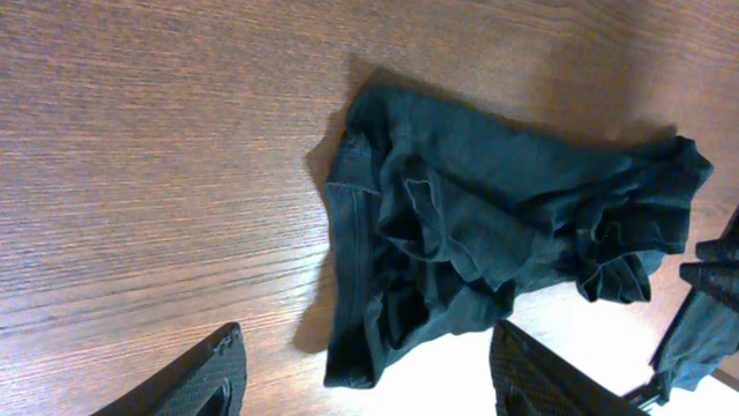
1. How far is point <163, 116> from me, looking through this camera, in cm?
16.1
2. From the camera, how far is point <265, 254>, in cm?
20.7
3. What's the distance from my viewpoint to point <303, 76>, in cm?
18.3
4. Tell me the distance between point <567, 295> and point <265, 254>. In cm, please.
32.2
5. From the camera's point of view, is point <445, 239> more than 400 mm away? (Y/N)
N
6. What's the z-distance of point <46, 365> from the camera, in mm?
174
